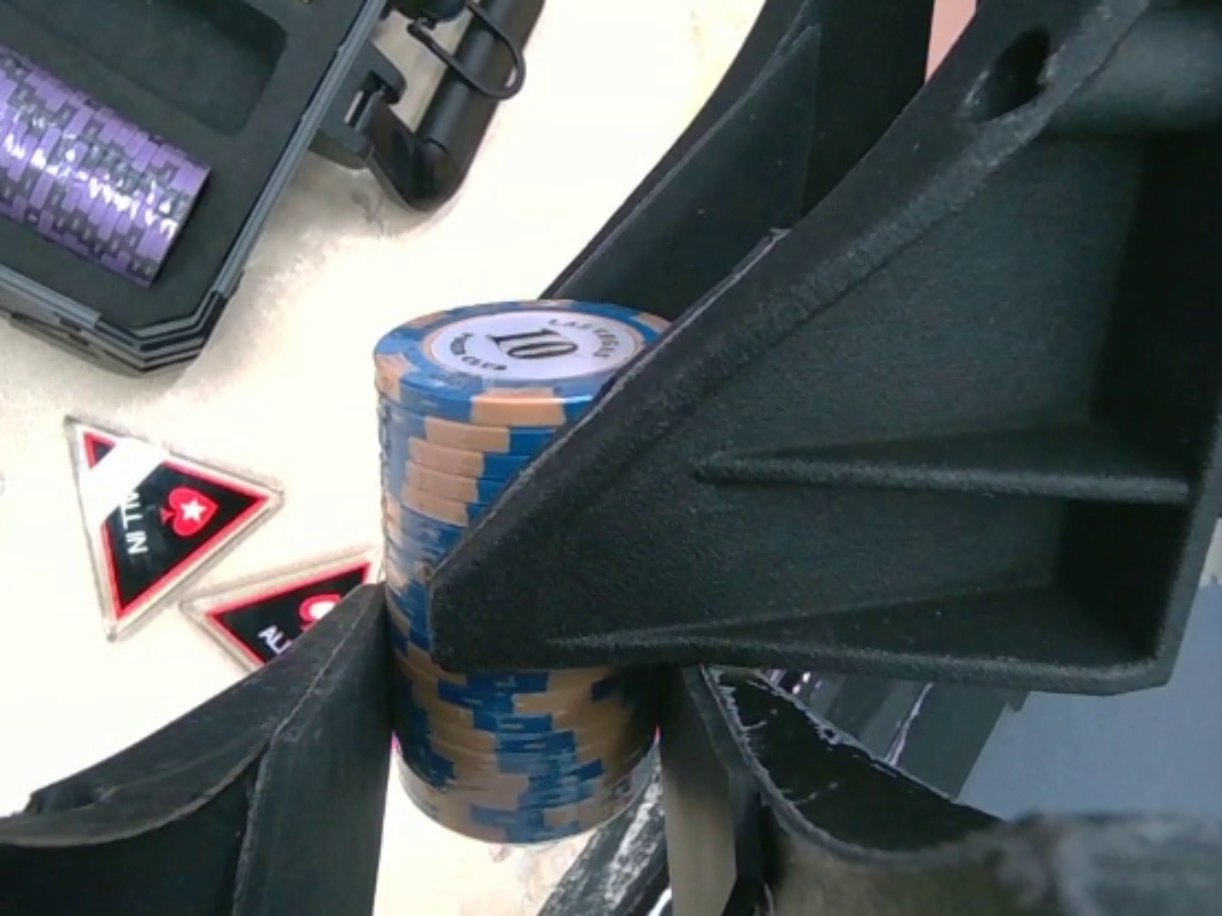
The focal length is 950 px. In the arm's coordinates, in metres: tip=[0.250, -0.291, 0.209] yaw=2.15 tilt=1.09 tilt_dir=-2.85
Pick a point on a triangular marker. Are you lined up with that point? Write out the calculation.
Triangular marker: at (168, 509)
Where the gripper would land if it went straight down: (533, 610)
Error right in the image ≈ -0.036 m
Error up in the image ≈ 0.033 m
Image right, in the arm's axes = (cos(yaw), sin(yaw)) = (cos(2.15), sin(2.15)) = (-0.547, 0.837)
Image up, in the arm's axes = (-sin(yaw), cos(yaw)) = (-0.837, -0.547)
Move = error right × image right + error up × image up = -0.036 × (-0.547, 0.837) + 0.033 × (-0.837, -0.547) = (-0.008, -0.048) m
Goal = tip + move = (0.250, -0.291) + (-0.008, -0.048) = (0.242, -0.339) m
Length of the move = √((-0.008)² + (-0.048)²) = 0.049 m
Lined up (within 0.02 m)? 0.049 ≥ 0.02, so no
